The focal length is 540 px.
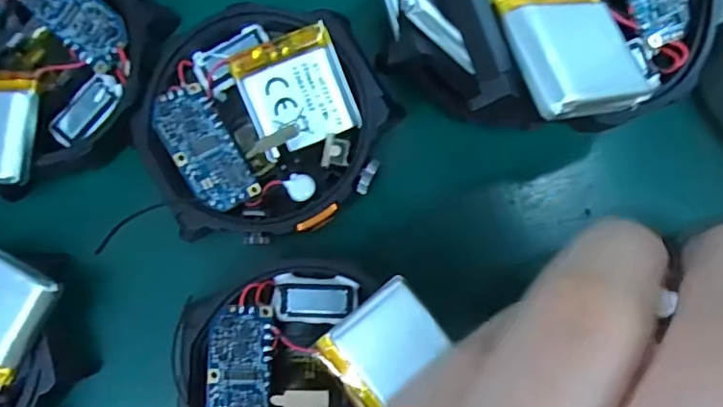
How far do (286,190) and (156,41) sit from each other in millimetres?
43

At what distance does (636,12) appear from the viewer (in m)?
0.096

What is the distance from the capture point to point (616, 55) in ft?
0.285

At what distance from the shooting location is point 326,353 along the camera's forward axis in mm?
106

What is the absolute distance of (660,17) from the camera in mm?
97

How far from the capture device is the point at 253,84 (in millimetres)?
114

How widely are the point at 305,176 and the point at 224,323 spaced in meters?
0.035

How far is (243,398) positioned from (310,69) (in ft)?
0.224

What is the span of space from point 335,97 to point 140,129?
0.134 feet

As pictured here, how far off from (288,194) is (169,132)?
1.07 inches

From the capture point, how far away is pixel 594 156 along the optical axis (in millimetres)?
126

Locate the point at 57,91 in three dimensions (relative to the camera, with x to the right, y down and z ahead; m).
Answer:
(-0.068, -0.025, 0.126)

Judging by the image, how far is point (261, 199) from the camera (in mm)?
115

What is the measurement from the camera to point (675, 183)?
0.121 meters

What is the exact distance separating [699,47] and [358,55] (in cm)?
6.4

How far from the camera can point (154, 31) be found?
121mm

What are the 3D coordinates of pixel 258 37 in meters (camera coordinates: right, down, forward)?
(-0.022, -0.036, 0.121)

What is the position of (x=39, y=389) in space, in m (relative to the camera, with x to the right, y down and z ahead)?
(-0.064, 0.037, 0.111)
